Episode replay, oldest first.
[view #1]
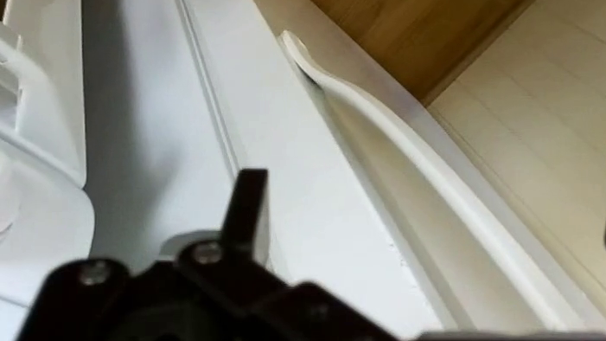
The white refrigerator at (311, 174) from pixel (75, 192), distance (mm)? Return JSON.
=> {"answer_mm": 153}
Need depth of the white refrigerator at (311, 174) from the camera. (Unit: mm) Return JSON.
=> {"answer_mm": 416}
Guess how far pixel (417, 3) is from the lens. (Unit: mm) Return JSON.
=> {"answer_mm": 1278}
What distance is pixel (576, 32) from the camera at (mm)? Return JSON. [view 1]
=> {"answer_mm": 1207}
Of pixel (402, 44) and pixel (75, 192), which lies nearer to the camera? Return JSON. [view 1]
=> {"answer": "pixel (75, 192)"}
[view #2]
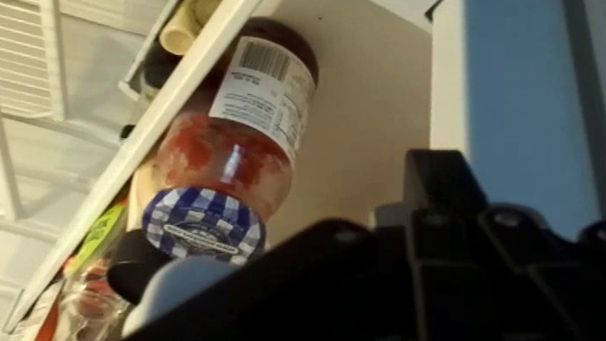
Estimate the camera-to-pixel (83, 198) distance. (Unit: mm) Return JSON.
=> {"answer_mm": 751}
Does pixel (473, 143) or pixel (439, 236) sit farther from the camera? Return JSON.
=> {"answer": "pixel (473, 143)"}
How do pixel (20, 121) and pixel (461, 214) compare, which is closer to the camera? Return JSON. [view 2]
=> {"answer": "pixel (461, 214)"}
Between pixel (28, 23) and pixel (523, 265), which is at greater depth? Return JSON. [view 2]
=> {"answer": "pixel (28, 23)"}
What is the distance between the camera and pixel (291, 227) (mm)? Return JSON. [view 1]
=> {"answer_mm": 404}
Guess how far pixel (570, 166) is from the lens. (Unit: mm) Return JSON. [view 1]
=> {"answer_mm": 1086}
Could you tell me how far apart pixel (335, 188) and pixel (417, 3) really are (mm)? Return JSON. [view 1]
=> {"answer_mm": 977}
